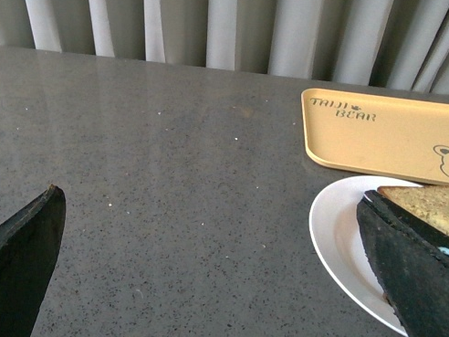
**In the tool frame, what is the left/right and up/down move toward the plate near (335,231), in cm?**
right: 15.6; down: 21.5

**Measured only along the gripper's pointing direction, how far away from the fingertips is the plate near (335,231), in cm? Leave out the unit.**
19.0

